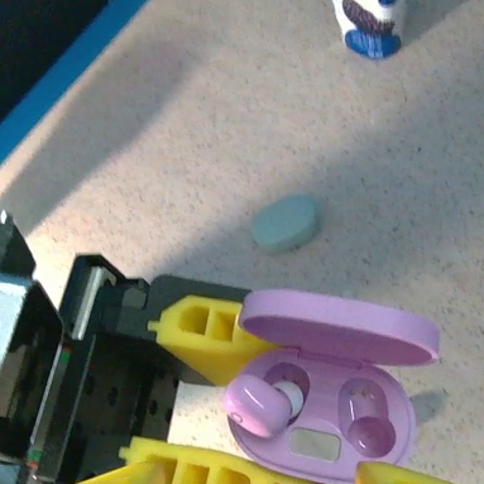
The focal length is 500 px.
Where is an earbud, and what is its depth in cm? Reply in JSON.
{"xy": [259, 406], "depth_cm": 14.9}
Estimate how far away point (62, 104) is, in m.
0.618
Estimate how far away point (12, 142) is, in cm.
63.0
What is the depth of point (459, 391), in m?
0.363
